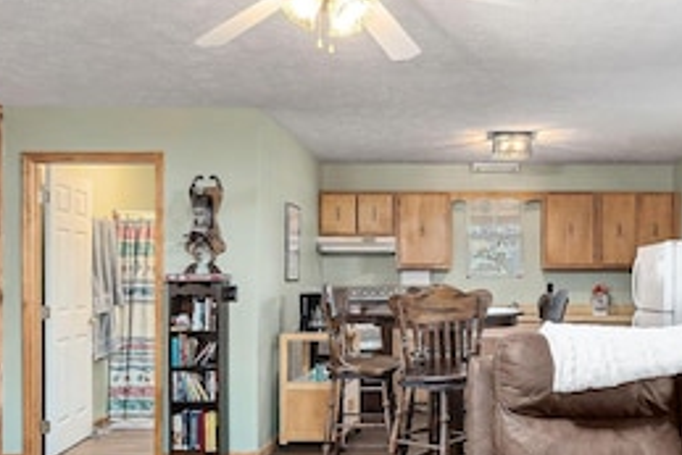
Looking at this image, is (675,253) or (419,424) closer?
(675,253)

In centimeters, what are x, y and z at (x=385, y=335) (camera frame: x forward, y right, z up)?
(644, 42, -93)

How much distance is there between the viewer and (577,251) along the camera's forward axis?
272 inches

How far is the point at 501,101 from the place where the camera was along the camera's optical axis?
15.5 feet

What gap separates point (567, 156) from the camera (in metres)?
6.63

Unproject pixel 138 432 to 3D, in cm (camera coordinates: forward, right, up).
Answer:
(643, -159, -169)

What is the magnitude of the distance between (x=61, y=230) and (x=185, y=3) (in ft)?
9.60

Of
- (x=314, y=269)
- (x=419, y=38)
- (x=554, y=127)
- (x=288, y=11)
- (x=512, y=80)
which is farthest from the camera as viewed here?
(x=314, y=269)

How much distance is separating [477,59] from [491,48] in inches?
7.5

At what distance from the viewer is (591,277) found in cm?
711

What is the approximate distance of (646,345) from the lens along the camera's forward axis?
252cm

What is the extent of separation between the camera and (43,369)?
5471 mm

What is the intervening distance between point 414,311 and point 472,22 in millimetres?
1452

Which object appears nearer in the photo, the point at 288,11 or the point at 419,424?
the point at 288,11

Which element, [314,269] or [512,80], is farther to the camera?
[314,269]

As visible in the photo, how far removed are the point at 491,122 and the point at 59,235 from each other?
314 cm

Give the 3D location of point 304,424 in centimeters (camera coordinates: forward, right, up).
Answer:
(549, -23, -143)

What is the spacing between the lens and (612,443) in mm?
2434

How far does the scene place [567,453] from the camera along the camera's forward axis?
7.94 feet

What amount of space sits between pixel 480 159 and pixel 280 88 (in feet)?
9.06

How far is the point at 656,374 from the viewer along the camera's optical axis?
8.13ft

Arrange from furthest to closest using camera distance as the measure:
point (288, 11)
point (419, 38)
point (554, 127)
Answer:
point (554, 127)
point (419, 38)
point (288, 11)

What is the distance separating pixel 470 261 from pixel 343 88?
3.19 m
